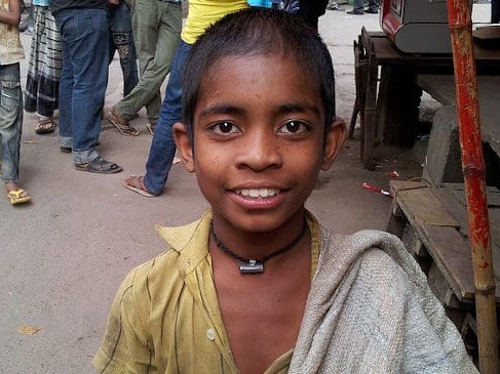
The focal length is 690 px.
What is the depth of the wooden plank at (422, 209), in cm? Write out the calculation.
Endpoints: (396, 193), (458, 225)
True size: about 29.2 cm
Size in the image = sqrt((458 - 396)^2 + (225 - 193)^2) = 70 px
Distance = focal length * true size / size in the image = 690 * 29.2 / 70 = 287.8 cm
